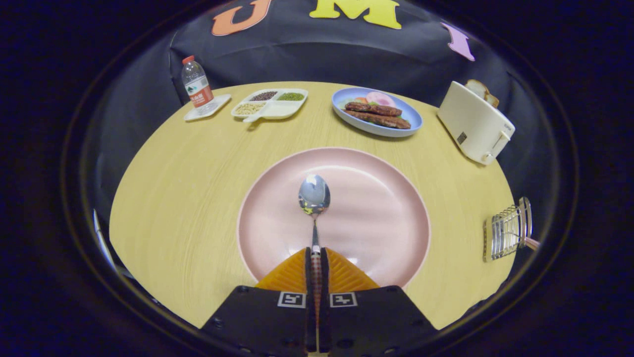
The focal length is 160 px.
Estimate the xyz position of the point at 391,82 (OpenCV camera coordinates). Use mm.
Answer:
(271, -439, 454)

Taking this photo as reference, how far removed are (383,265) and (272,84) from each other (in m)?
0.597

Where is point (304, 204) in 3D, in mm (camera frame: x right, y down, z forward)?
(-17, 26, 161)

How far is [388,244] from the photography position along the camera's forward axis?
14.6 centimetres

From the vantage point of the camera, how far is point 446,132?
306 millimetres

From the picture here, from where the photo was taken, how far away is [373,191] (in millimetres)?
185

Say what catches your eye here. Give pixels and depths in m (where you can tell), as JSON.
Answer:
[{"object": "big pink plate", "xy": [386, 223], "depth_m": 0.161}, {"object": "yellow table", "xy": [188, 183], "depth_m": 0.187}, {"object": "water bottle", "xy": [197, 88]}, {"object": "wire cutlery holder", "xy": [506, 231]}, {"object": "spoon", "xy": [314, 198], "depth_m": 0.161}, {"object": "white toaster", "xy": [474, 122]}]

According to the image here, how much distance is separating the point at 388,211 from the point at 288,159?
0.135m

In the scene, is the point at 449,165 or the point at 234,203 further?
the point at 449,165

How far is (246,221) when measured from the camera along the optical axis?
14.0 cm

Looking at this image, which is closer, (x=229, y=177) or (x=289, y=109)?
(x=229, y=177)

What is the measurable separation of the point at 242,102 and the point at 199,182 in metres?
0.240

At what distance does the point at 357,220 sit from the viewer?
165mm

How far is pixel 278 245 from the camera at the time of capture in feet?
0.464

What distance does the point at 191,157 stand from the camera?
21.8cm

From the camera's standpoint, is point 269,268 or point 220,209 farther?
point 220,209

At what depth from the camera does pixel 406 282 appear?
105 millimetres

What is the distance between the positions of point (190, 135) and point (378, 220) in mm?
409
